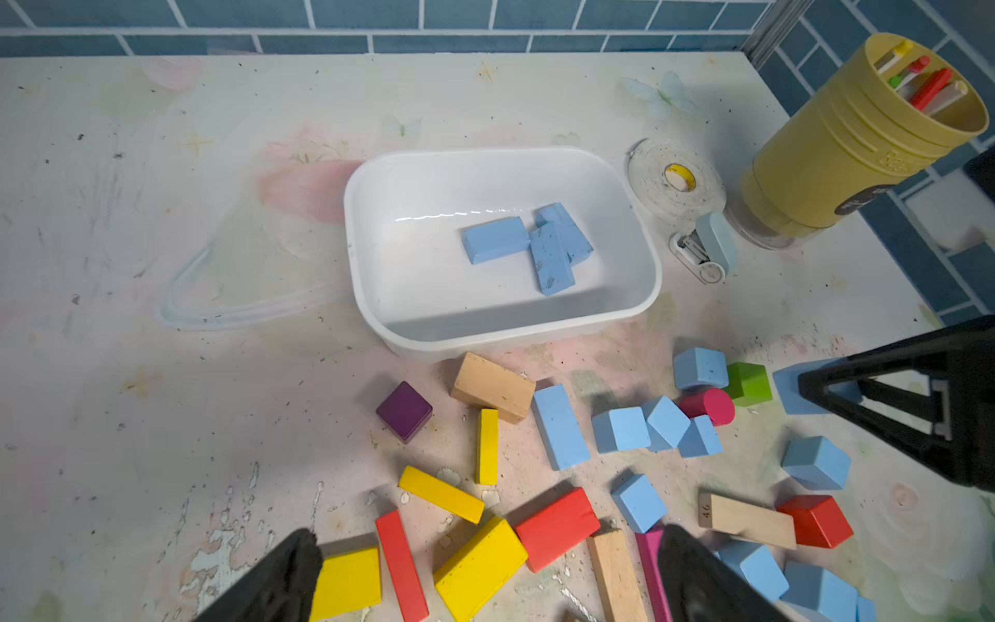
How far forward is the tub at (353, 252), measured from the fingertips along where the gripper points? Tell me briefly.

I'd say 18.1 cm.

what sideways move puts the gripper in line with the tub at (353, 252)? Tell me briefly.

About 9.4 cm to the left.

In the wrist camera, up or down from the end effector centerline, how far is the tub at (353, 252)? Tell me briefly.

Should be 2.4 cm up.

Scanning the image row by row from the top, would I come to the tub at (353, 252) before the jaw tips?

Yes.

